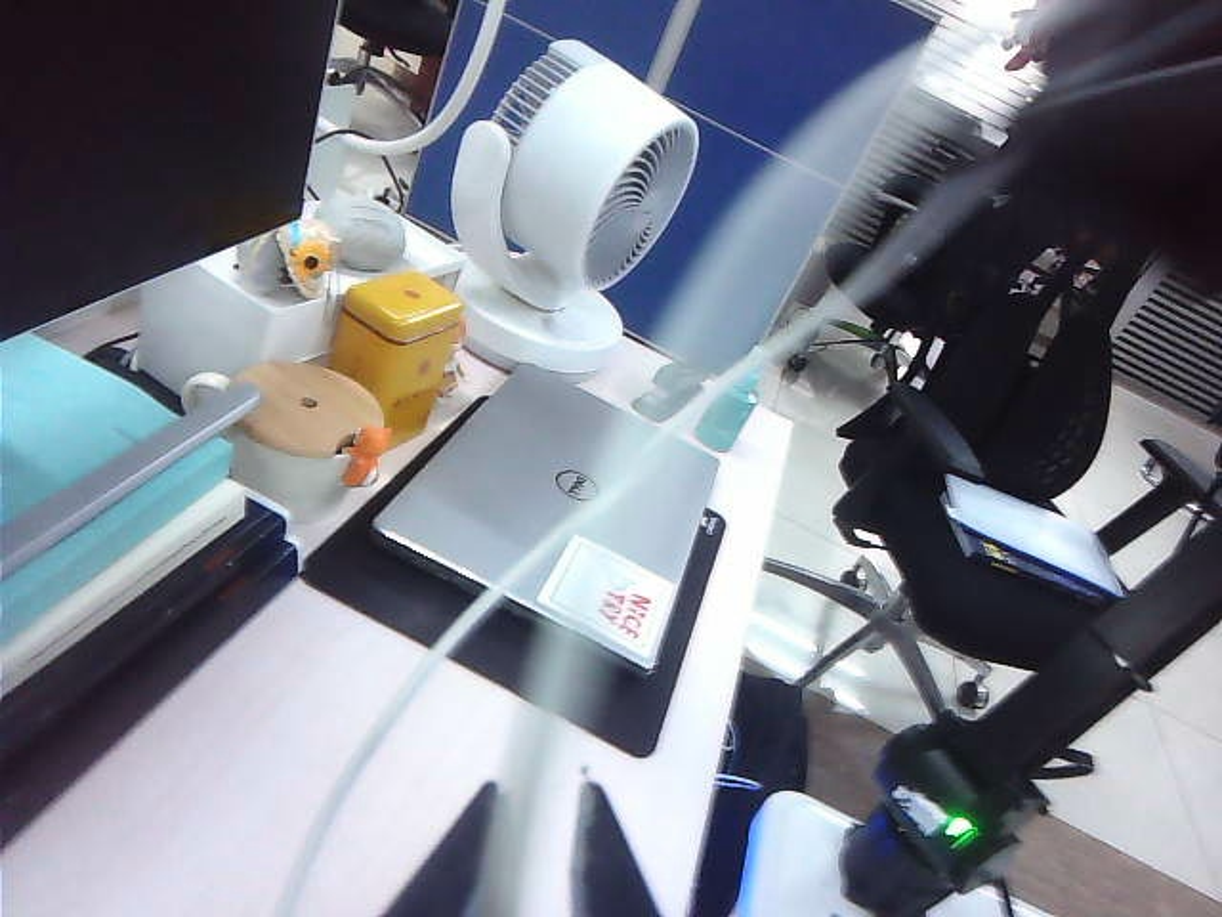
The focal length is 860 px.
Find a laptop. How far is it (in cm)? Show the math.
Location: (558, 486)
Edges: (442, 448), (687, 564)
Size in pixels = √((687 − 442)² + (564 − 448)²) = 271 px
Physical size ≈ 22.6 cm
Depth = focal length × physical size / size in pixels = 860 × 22.6 / 271 = 71.7 cm
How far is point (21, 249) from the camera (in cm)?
37.7
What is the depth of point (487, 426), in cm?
77.1
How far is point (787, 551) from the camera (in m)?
2.233
